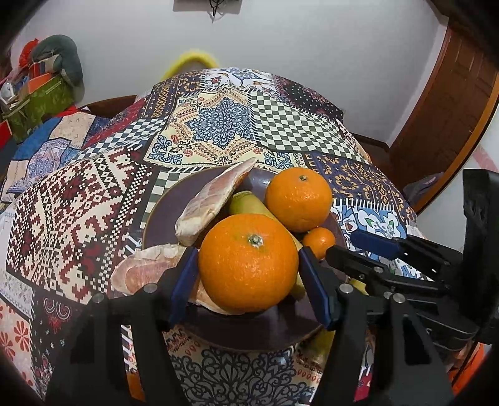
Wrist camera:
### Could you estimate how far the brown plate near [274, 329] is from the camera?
12.3 centimeters.

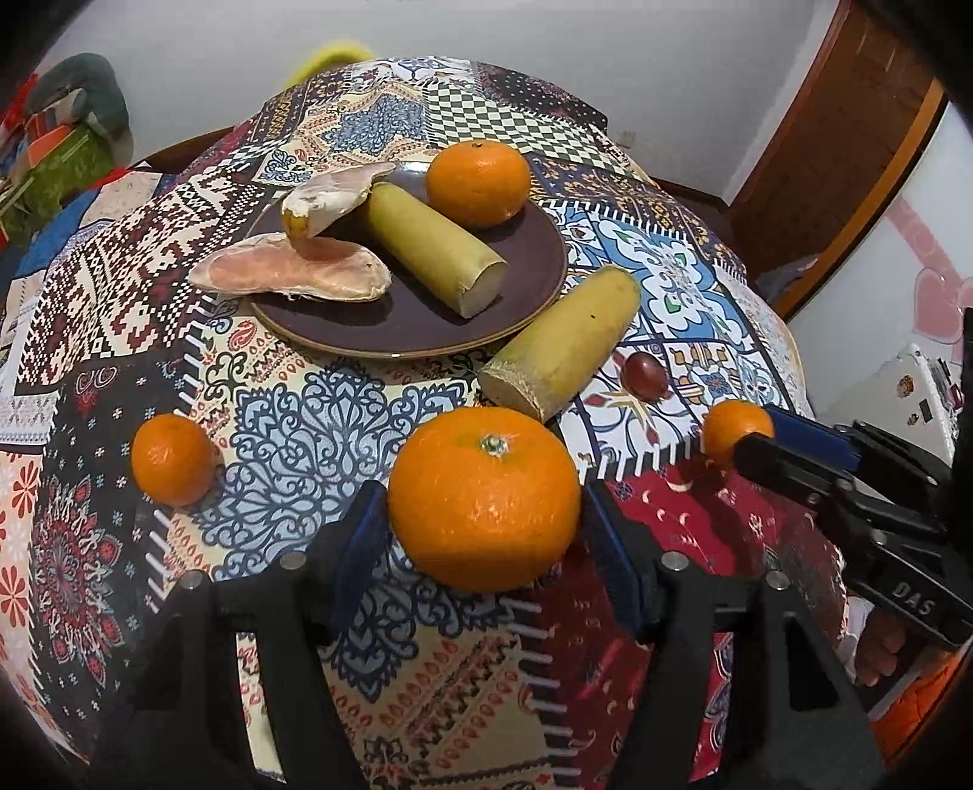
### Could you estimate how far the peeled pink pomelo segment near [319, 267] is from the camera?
16.1 centimeters.

